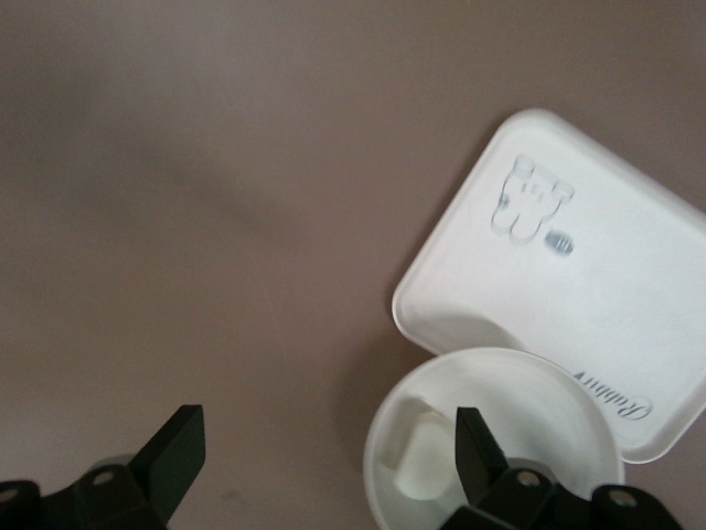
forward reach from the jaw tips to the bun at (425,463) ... 19.7 cm
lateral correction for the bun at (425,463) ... right
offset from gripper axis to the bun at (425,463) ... 7.0 cm right; 12.4 cm down
